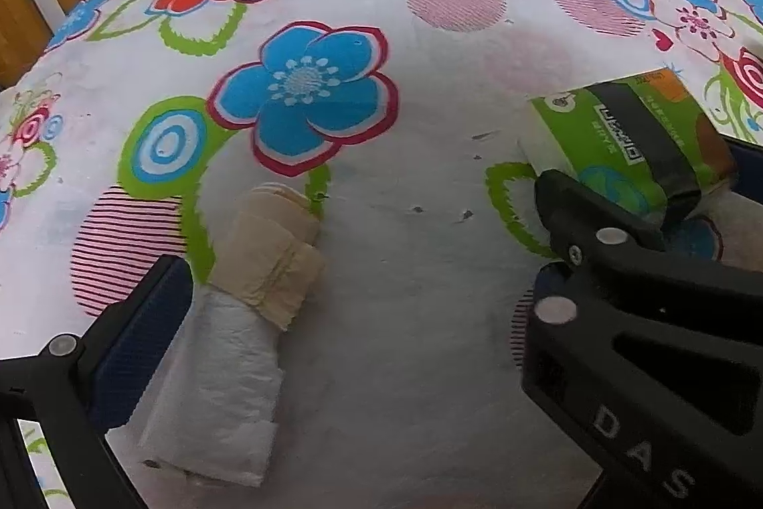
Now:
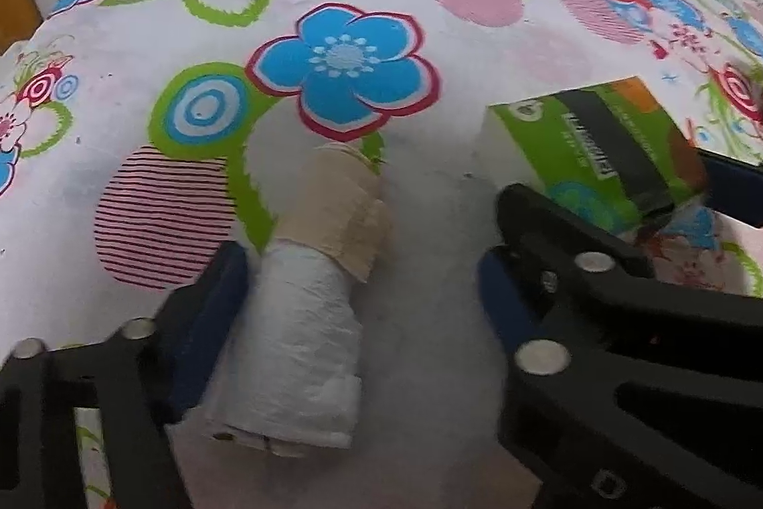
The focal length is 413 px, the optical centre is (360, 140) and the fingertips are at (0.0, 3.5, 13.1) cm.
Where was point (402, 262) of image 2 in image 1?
[336, 306]
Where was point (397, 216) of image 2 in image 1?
[333, 258]
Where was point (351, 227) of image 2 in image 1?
[273, 274]
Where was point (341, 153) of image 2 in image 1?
[273, 195]
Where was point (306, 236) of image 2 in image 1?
[227, 283]
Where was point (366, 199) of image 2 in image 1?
[293, 245]
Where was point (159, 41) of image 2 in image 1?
[133, 77]
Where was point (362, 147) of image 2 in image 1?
[308, 181]
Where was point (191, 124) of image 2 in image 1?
[154, 162]
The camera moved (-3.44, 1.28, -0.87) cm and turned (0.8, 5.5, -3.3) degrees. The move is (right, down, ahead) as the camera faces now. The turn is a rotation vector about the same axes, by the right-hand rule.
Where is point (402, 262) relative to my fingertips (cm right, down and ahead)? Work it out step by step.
Same point in image 1: (336, 306)
Lens distortion: small
Corrected for the turn = (336, 306) rotated by (-0.8, -5.5, 3.3) degrees = (286, 312)
Shift in x = 286 − 402 = -116 px
Pixels from centre = 286 − 360 = -74 px
Depth = (focal length × move right − pixels from centre × move ahead) ÷ shift = (413 × (-3.44) − (-74) × (-0.87)) ÷ (-116) = (-1420.72 − 64.38) ÷ (-116) = -1485.1 ÷ (-116) = 12.8 cm
Right of the camera = (x − centre x) × depth ÷ focal length = (402 − 360) × 12.8 ÷ 413 = 1.3 cm
Down from the camera = (y − centre y) × depth ÷ focal length = (262 − 140) × 12.8 ÷ 413 = 3.8 cm
Offset = (right, down, depth) − fingertips = (1.3, 3.8, 12.8) − (0.0, 3.5, 13.1) = (1.3, 0.3, -0.3) cm
If I closed now, would that point be between the fingertips? yes
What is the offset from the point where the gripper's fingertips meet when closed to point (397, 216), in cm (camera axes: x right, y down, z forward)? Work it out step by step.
Same point in image 1: (333, 258)
Lens distortion: small
Corrected for the turn = (333, 258) rotated by (-0.8, -5.5, 3.3) degrees = (286, 263)
Shift in x = 286 − 397 = -111 px
Pixels from centre = 286 − 360 = -74 px
Depth = (focal length × move right − pixels from centre × move ahead) ÷ shift = (413 × (-3.44) − (-74) × (-0.87)) ÷ (-111) = (-1420.72 − 64.38) ÷ (-111) = -1485.1 ÷ (-111) = 13.4 cm
Right of the camera = (x − centre x) × depth ÷ focal length = (397 − 360) × 13.4 ÷ 413 = 1.2 cm
Down from the camera = (y − centre y) × depth ÷ focal length = (216 − 140) × 13.4 ÷ 413 = 2.5 cm
Offset = (right, down, depth) − fingertips = (1.2, 2.5, 13.4) − (0.0, 3.5, 13.1) = (1.2, -1.0, 0.3) cm
If I closed now, would that point be between the fingertips? yes
